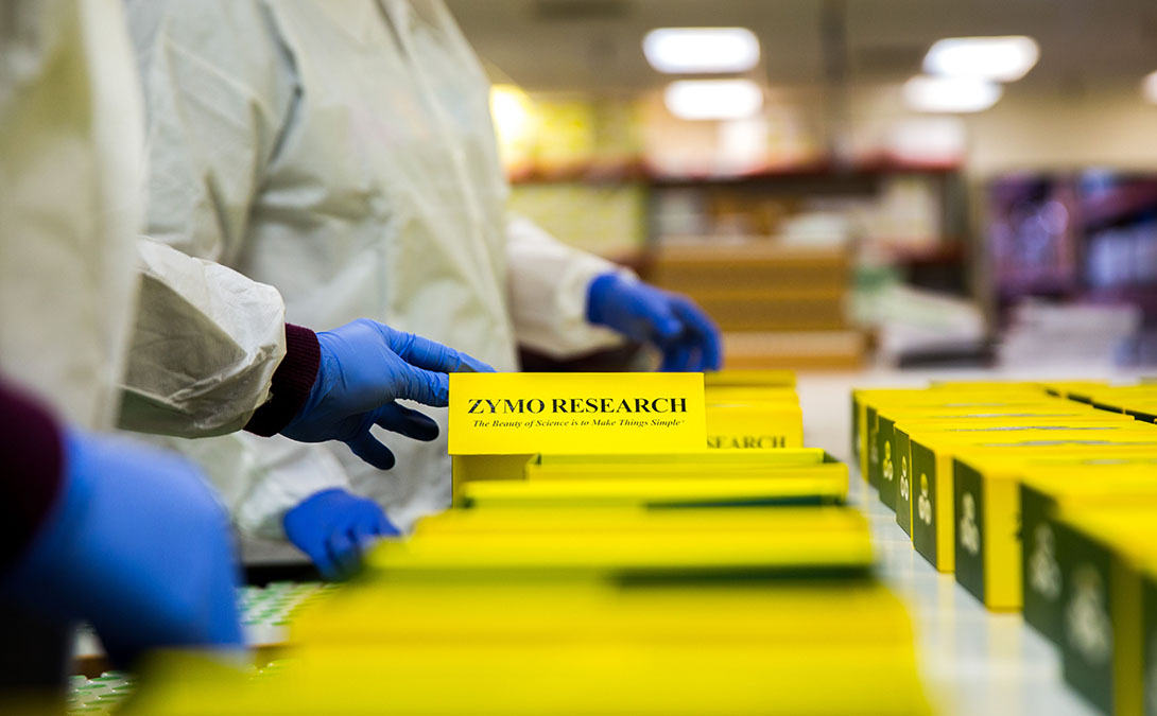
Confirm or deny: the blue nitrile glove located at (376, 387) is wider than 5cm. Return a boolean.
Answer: True
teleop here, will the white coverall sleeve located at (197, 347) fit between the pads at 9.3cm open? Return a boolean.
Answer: False
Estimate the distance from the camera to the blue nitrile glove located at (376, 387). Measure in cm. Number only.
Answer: 114.4
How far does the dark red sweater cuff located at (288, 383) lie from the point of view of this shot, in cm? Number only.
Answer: 108.6
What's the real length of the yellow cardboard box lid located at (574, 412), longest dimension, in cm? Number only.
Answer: 17.1
